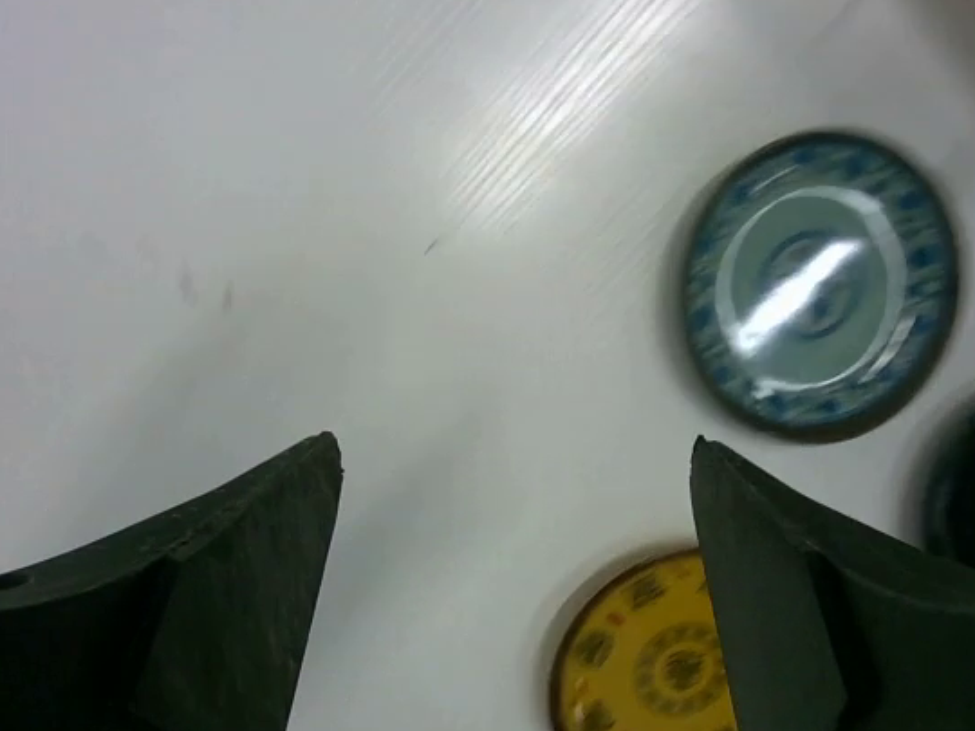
[request] Is the amber-yellow plate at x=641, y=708 positioned less than 0.1 meters from the arm's fingertips?
[reply] No.
